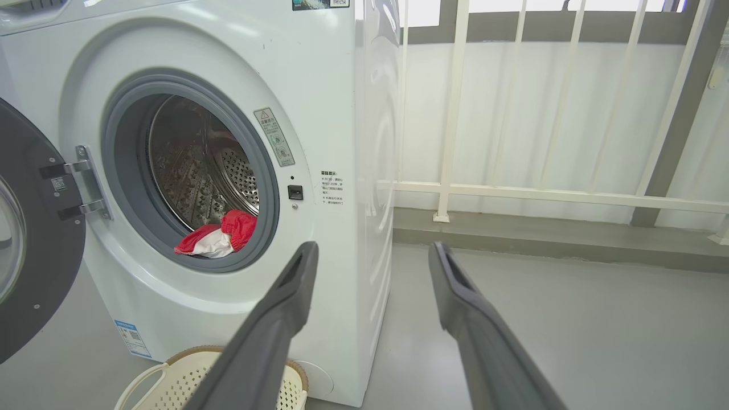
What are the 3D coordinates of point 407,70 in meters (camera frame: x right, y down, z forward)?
(0.179, -0.518, 1.078)

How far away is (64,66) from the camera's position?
1.289 ft

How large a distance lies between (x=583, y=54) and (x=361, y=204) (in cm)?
116.8

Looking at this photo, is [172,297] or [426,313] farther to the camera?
[426,313]

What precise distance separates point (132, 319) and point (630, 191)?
5.787ft

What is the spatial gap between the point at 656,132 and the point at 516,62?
63.1 cm

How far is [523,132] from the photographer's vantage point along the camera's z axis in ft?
3.723

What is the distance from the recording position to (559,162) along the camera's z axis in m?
1.146

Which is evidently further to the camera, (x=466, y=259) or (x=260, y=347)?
(x=466, y=259)

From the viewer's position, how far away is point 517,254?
1.099 metres

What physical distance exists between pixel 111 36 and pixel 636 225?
1887mm

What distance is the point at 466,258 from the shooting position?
108.8cm

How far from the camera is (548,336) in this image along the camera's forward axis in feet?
2.317

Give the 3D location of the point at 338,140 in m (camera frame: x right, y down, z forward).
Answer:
(-0.029, -0.077, 0.346)

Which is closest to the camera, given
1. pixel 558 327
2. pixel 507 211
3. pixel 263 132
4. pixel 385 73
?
pixel 263 132

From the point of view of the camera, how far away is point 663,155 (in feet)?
3.409

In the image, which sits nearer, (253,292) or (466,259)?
(253,292)

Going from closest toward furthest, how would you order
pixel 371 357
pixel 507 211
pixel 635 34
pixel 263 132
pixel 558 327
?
pixel 263 132 → pixel 371 357 → pixel 558 327 → pixel 635 34 → pixel 507 211

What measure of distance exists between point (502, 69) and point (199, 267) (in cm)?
119.8

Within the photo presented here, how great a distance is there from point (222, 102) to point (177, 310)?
16.54 inches

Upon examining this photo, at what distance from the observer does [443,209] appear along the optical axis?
1.197 meters

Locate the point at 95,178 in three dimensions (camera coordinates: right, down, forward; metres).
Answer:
(-0.471, -0.043, 0.475)

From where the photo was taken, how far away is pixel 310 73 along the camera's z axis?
1.069 feet
